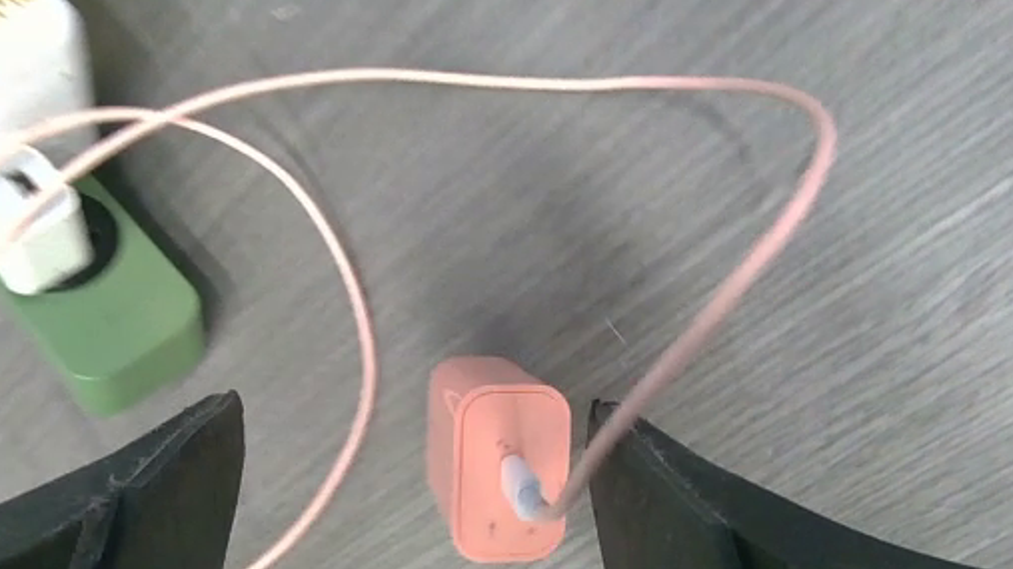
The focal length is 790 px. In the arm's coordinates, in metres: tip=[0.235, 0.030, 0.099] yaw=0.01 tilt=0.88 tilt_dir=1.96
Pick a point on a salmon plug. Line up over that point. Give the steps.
Salmon plug: pixel (496, 490)
Where the gripper would land: (470, 397)
Gap right in the picture ≈ 0.006 m
Gap up in the picture ≈ -0.022 m
Picture right, in the arm's axes = (cos(yaw), sin(yaw)) = (cos(0.01), sin(0.01)) = (1.000, 0.010)
Picture up, in the arm's axes = (-sin(yaw), cos(yaw)) = (-0.010, 1.000)
Move = gap right × picture right + gap up × picture up = 0.006 × (1.000, 0.010) + (-0.022) × (-0.010, 1.000) = (0.006, -0.022) m
Target = tip + move = (0.235, 0.030) + (0.006, -0.022) = (0.241, 0.008) m
Length of the move = √(0.006² + (-0.022)²) = 0.023 m
Lined up before moving (within 0.02 m)? 0.023 ≥ 0.02, so no
